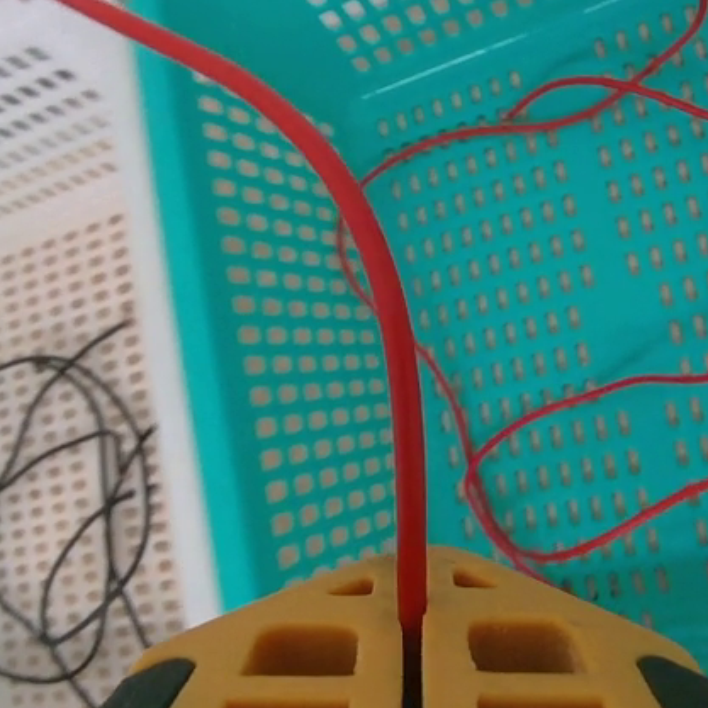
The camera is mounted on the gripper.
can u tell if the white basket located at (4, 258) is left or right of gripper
left
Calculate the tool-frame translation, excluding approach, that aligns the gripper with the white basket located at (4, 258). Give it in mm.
left by 236 mm / down by 57 mm
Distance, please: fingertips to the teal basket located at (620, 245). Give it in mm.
roughly 205 mm
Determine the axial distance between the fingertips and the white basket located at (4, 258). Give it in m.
roughly 0.29 m
